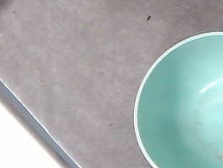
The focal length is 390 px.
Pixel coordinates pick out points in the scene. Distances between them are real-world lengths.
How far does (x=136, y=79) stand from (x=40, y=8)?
0.15 meters

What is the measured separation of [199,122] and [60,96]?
151 mm

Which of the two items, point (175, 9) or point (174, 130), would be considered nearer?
point (174, 130)

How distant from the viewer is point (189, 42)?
0.983 ft

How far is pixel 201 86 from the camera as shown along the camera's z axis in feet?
1.08

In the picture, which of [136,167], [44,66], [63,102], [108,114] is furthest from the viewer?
[44,66]

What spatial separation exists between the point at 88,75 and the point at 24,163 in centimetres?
10.7

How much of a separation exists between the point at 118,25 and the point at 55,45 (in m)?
0.07

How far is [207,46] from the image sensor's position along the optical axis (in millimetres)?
303

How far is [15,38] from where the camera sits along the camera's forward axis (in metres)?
0.46

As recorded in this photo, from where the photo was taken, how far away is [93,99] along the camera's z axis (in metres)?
0.39

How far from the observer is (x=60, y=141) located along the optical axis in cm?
39.1

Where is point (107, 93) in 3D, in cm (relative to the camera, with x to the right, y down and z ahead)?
(-0.4, 0.9, 38.5)

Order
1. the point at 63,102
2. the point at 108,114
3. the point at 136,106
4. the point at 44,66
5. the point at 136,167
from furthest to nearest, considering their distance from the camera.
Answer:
the point at 44,66
the point at 63,102
the point at 108,114
the point at 136,167
the point at 136,106

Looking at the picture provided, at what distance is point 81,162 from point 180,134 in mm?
103

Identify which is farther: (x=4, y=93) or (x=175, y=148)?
(x=4, y=93)

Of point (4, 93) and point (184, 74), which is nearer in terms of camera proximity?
point (184, 74)

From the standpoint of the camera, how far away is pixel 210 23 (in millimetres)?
359

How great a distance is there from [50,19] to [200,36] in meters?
0.20

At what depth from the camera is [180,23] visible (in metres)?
0.37

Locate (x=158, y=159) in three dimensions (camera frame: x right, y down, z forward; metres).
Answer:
(0.035, 0.058, 0.292)

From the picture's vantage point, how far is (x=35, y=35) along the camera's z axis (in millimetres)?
450

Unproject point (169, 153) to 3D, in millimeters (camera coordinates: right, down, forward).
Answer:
(47, 56, 309)
